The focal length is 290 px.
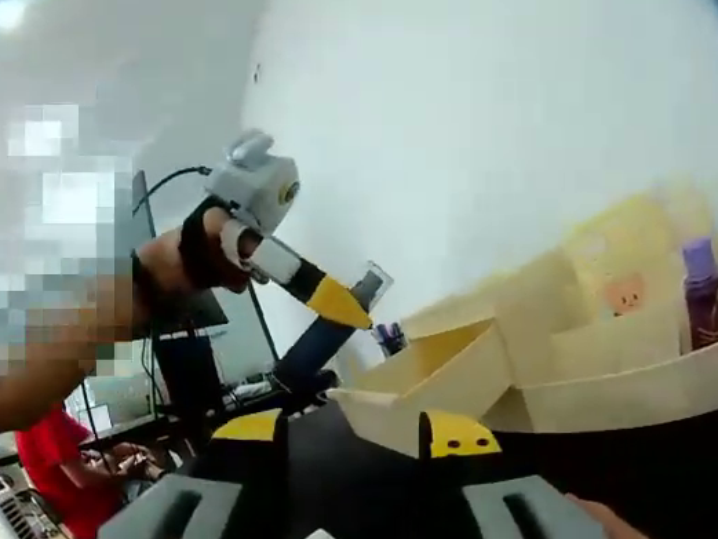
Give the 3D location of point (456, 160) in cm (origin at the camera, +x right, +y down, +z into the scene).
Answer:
(18.9, -21.2, 51.4)

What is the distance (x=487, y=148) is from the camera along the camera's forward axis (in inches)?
17.72

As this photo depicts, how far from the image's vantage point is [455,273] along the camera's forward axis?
60.1 centimetres

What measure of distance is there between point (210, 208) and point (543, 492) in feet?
0.828

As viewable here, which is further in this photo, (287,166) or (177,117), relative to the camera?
(177,117)

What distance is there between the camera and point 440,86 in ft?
1.583

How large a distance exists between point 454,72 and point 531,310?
18.43 inches

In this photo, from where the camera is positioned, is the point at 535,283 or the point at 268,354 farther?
the point at 268,354

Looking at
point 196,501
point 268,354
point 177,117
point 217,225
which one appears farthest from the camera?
point 268,354

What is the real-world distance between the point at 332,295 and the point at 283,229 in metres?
1.314

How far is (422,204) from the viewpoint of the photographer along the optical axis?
0.629 metres

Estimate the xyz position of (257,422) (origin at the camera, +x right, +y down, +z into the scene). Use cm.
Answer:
(-3.8, 5.6, 9.2)

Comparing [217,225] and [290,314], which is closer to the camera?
[217,225]

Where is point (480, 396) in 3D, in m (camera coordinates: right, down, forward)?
(0.091, 0.095, 0.190)

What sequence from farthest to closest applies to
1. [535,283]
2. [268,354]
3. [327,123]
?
[268,354]
[327,123]
[535,283]

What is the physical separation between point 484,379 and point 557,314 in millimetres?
135

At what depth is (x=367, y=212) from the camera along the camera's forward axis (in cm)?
80.9

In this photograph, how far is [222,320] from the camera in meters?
1.258

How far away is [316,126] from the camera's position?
0.908 metres

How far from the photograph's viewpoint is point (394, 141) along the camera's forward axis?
0.638 m

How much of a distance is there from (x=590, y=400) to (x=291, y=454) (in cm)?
43.6

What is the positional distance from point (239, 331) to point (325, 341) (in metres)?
2.439

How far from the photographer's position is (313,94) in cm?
86.7
